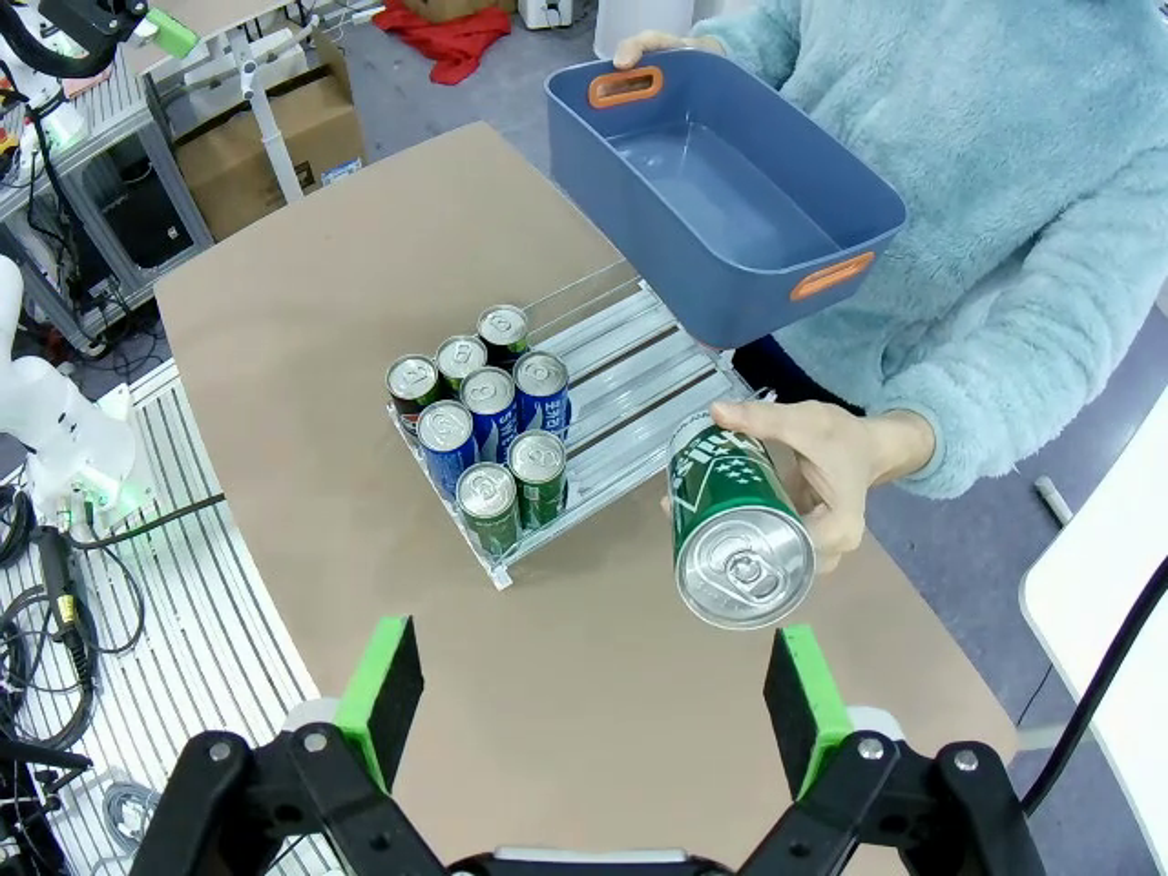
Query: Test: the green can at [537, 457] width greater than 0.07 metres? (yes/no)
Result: no
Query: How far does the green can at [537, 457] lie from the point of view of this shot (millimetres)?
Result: 573
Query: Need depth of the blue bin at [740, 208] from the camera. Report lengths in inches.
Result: 21.6
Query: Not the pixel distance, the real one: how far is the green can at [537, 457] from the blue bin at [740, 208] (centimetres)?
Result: 28.7
